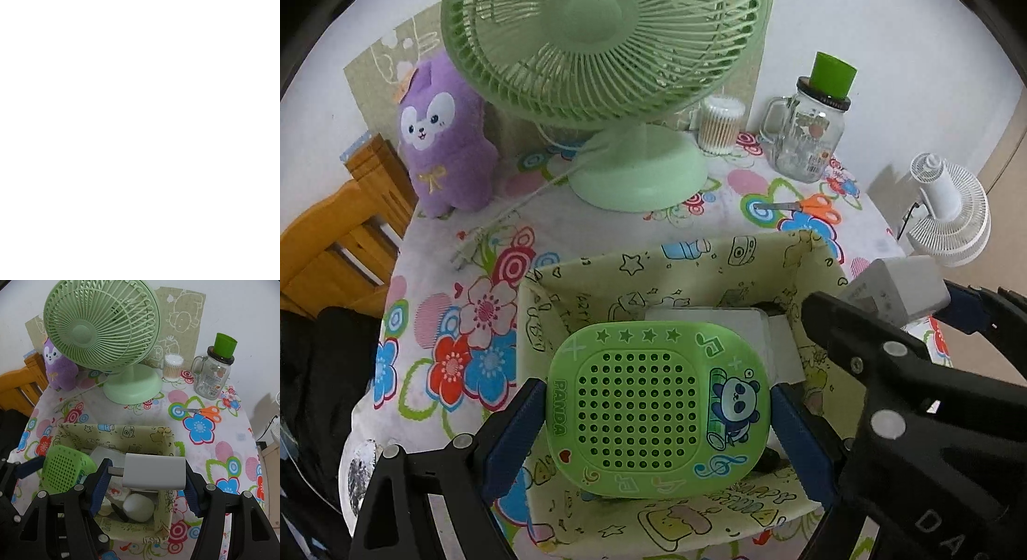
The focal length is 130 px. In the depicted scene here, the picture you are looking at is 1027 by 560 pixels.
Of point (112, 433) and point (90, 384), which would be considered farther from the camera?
point (90, 384)

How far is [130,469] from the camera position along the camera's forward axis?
8.6cm

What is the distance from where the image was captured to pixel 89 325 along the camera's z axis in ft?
0.453

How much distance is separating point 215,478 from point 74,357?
364 mm

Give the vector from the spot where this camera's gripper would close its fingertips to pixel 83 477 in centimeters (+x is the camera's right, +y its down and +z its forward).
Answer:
(-7.0, 2.0, 0.4)

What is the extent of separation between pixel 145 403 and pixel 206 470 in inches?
8.54

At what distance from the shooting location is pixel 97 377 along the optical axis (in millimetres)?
419

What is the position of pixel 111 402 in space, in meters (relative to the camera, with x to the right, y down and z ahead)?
(-0.077, -0.048, 0.350)

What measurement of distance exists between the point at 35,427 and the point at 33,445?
6.4cm

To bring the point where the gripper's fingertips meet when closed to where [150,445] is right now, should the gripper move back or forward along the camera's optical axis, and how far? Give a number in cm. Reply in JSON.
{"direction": "forward", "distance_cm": 8.2}

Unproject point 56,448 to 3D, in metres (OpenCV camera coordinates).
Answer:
(-0.113, 0.036, 0.150)

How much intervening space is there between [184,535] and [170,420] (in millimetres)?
256

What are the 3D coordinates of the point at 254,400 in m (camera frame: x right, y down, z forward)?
(0.578, -0.110, 0.480)

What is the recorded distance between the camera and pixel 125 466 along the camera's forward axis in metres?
0.087

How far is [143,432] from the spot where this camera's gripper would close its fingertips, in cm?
6.5

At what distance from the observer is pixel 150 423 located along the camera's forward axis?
0.305 metres

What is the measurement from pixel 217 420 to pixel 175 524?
26.3 cm

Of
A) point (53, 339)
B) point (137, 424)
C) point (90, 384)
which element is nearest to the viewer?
point (53, 339)

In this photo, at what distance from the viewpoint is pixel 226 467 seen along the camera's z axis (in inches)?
9.10

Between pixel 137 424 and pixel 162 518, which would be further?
pixel 137 424

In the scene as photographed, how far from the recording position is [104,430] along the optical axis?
19.2cm

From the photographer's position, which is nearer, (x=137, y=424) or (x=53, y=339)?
(x=53, y=339)

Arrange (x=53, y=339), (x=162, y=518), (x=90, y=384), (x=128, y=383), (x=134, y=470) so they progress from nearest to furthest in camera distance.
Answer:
(x=134, y=470) < (x=162, y=518) < (x=53, y=339) < (x=128, y=383) < (x=90, y=384)

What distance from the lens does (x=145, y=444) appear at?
208mm

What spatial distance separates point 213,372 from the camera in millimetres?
270

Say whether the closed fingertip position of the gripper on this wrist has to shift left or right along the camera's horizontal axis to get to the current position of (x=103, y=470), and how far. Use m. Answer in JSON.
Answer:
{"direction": "left", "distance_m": 0.034}

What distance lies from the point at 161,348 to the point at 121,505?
42.5 cm
